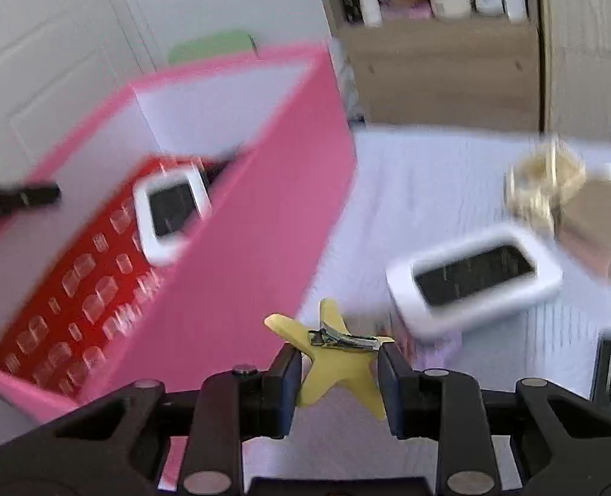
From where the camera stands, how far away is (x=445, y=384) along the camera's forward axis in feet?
0.290

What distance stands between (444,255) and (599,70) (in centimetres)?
86.3

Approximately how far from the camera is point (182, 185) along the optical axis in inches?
13.36

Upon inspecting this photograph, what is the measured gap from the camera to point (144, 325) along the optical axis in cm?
14.7

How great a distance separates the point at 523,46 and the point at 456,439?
1.024 metres

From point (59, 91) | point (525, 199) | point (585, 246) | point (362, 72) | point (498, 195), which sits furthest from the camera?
point (59, 91)

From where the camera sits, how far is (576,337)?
0.673ft

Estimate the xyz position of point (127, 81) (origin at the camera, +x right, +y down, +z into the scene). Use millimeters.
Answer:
(-693, -641, 1549)

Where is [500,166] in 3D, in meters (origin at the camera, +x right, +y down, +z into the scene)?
(0.155, -0.066, 0.331)

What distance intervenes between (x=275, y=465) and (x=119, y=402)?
0.456 feet

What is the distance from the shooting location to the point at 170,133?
1.350ft

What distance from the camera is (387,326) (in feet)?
0.832

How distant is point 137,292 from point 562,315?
280 millimetres

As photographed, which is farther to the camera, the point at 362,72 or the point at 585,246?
the point at 362,72

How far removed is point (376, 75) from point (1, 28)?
1129mm

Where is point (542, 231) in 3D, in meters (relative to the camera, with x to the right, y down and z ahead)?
(0.155, -0.012, 0.266)

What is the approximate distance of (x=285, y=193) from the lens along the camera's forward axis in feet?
0.797

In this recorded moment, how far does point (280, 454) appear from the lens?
0.667 feet

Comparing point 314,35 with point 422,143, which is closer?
point 422,143

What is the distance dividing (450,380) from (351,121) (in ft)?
4.300

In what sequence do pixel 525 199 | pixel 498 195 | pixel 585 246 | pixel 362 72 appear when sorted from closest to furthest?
1. pixel 585 246
2. pixel 525 199
3. pixel 498 195
4. pixel 362 72

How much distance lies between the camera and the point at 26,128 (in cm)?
116.5

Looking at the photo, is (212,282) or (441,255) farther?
(441,255)
